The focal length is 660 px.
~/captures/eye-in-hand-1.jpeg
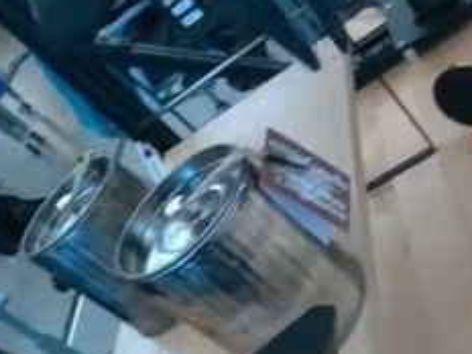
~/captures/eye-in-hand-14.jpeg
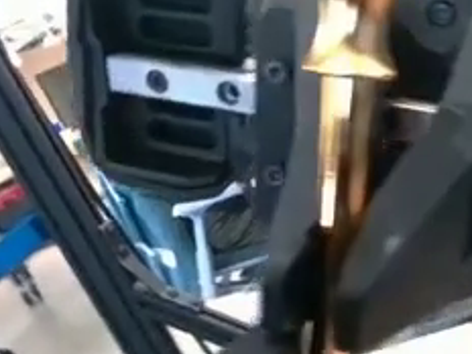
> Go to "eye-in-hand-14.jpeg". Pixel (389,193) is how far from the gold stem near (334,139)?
14 millimeters.
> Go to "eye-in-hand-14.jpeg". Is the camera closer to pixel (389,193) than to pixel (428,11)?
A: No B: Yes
B: Yes
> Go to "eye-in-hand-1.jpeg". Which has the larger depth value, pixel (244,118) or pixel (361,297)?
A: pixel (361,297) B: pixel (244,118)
B: pixel (244,118)
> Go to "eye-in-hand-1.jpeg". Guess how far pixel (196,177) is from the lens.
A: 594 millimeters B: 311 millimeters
B: 311 millimeters
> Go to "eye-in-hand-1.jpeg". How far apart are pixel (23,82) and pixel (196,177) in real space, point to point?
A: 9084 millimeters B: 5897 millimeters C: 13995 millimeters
B: 5897 millimeters
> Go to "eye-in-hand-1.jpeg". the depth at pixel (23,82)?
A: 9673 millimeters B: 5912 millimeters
B: 5912 millimeters
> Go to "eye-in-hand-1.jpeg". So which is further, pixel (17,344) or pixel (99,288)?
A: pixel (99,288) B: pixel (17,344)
B: pixel (17,344)
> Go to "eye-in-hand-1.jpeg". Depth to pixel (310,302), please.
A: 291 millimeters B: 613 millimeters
A: 291 millimeters
